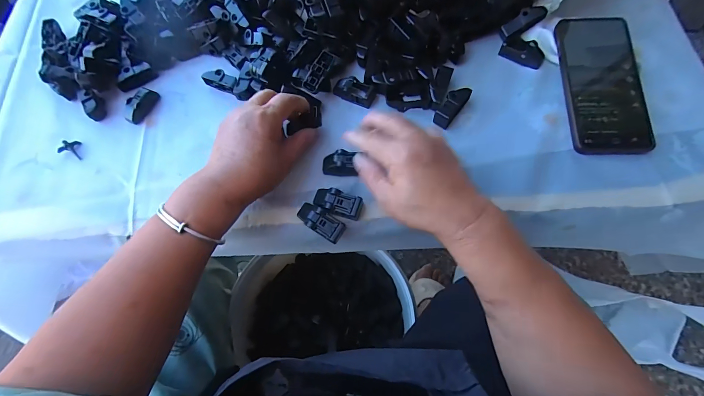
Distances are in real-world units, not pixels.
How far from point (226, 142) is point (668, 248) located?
1.568ft

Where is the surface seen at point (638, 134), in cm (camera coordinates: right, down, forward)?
(29.8, -6.6, 32.7)

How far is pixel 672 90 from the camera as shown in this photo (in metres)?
0.361

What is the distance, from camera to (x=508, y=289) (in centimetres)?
24.4

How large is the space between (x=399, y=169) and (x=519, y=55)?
0.243 m

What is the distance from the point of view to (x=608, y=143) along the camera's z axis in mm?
330

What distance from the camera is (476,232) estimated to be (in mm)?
249

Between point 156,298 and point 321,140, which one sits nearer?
point 156,298

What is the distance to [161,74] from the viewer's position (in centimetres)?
39.8

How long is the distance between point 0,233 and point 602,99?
669 mm

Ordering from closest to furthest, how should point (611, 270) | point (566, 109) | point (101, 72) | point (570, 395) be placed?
point (570, 395) → point (566, 109) → point (101, 72) → point (611, 270)

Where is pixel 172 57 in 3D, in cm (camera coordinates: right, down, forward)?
(-23.0, -18.0, 40.3)

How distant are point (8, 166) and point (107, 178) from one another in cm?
12.4

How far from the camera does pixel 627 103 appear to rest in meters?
0.340

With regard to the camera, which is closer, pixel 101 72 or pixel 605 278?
pixel 101 72

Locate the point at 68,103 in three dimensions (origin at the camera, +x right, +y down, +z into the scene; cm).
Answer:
(-35.1, -11.7, 38.8)

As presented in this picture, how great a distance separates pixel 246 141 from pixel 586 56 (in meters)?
0.395

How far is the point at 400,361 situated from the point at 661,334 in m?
0.577

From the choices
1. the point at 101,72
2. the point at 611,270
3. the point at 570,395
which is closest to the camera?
the point at 570,395

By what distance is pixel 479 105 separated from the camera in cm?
36.0

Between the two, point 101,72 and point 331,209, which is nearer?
point 331,209

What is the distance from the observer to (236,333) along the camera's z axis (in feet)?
1.547

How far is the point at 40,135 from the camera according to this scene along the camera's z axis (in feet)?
1.210
